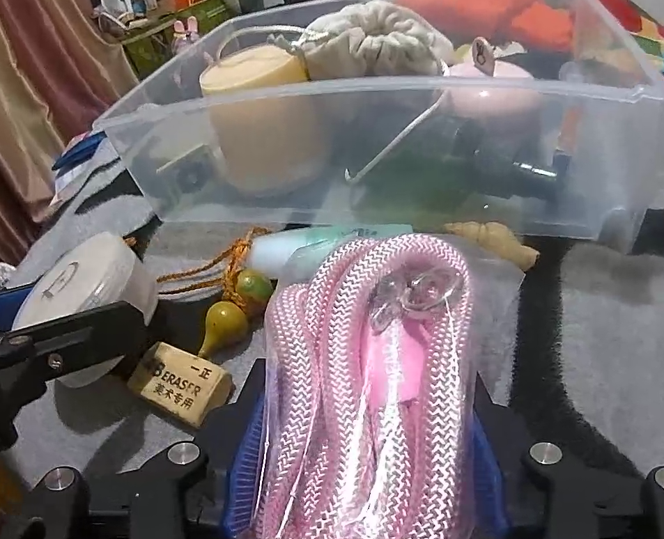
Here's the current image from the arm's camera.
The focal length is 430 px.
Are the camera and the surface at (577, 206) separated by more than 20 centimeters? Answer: no
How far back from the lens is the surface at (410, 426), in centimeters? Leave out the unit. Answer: 10.3
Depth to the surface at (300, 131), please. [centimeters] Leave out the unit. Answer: 16.1
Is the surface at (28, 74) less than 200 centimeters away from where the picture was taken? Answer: yes
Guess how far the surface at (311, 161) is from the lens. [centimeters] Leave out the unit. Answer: 17.3
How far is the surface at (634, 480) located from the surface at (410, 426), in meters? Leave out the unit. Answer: 0.057
